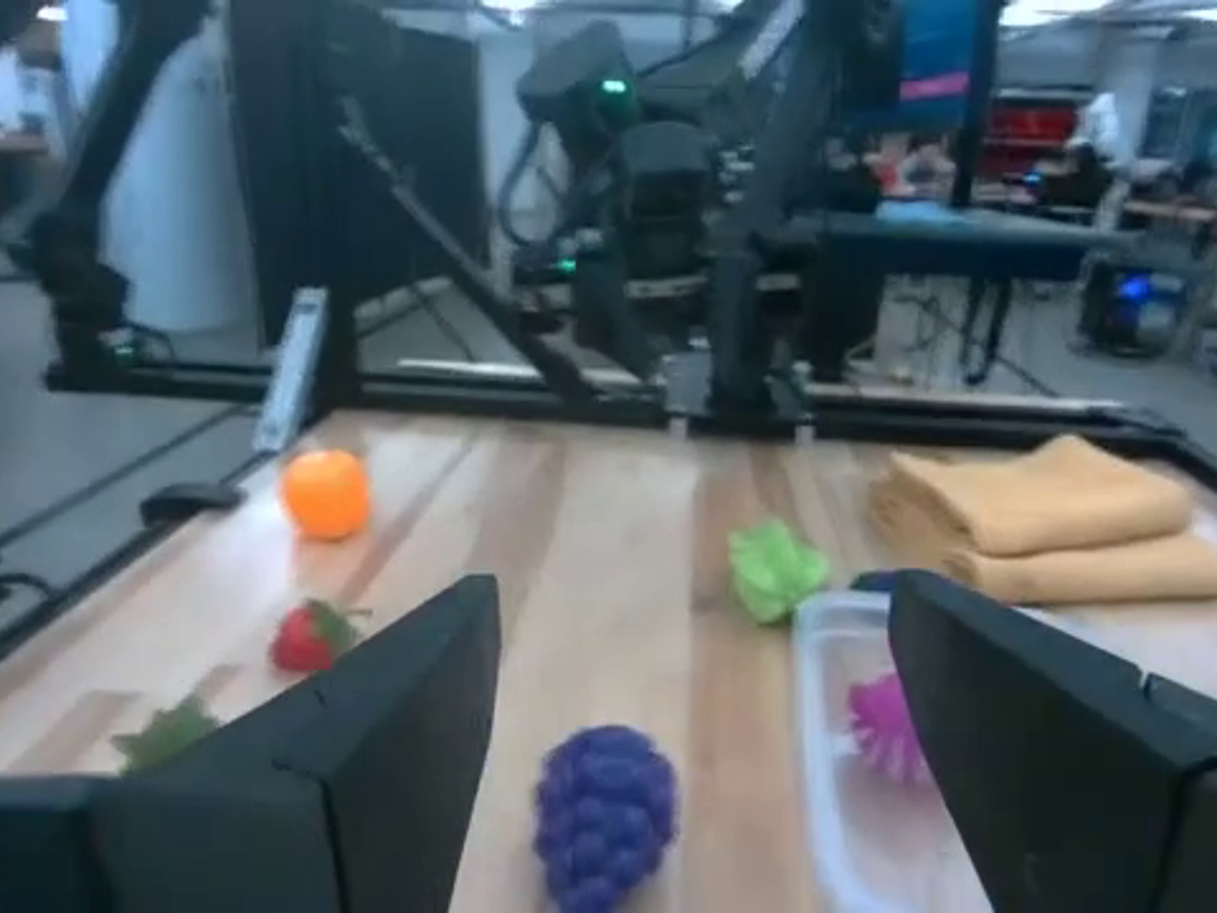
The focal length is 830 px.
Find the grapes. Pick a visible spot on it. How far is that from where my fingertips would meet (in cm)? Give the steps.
Where the fingertips would meet: at (699, 603), depth: about 10.9 cm
Grapes: at (609, 810), depth: about 26.1 cm
Forward = object depth - fingertip depth = 26.1 - 10.9 = 15.2 cm
Right of the fingertips: about -1.3 cm
Down from the fingertips: about 9.2 cm
Distance = sqrt(forward^2 + right^2 + down^2) = sqrt(15.2^2 + (-1.3)^2 + 9.2^2) = 17.8 cm
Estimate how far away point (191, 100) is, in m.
3.652
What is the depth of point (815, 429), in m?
0.710
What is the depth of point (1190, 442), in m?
0.693
